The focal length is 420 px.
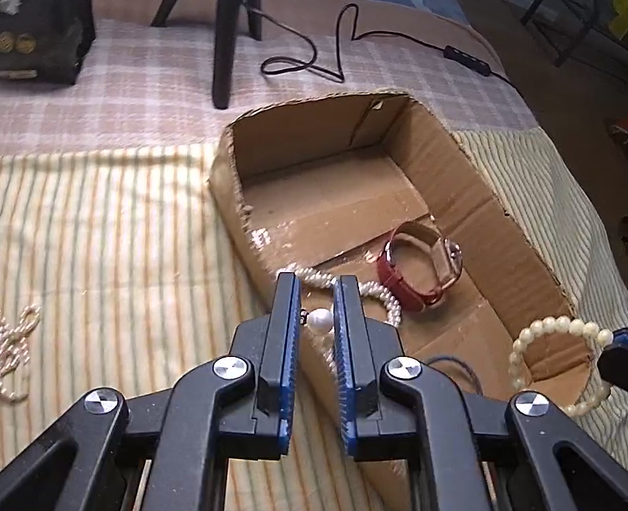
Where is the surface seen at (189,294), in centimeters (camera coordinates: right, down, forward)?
(-7.5, 2.5, 24.5)

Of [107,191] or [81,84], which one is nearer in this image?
[107,191]

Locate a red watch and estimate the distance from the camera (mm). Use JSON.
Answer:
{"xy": [418, 265], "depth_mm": 305}

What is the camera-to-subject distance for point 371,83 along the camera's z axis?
399 mm

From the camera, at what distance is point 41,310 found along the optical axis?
0.678 feet

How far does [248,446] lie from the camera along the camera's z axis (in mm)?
73

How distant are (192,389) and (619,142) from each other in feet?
6.12

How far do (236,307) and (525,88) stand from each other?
1.45 meters

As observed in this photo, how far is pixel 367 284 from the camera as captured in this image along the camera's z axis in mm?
275

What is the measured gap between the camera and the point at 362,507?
218mm

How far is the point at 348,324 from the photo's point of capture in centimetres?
9.9

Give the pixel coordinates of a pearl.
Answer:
[321, 319]

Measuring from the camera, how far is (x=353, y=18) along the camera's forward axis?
452 mm

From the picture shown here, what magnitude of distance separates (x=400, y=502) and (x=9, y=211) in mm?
293

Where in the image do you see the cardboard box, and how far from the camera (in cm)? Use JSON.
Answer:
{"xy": [509, 221], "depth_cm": 28.0}

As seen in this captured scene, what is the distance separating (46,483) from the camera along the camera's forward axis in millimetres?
55

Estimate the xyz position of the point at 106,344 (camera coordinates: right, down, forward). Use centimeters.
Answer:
(-11.6, 5.5, 21.4)

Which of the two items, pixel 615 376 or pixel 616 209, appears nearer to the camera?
pixel 615 376

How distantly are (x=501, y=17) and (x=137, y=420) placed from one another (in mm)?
2046

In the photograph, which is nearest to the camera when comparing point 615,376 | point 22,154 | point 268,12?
point 615,376
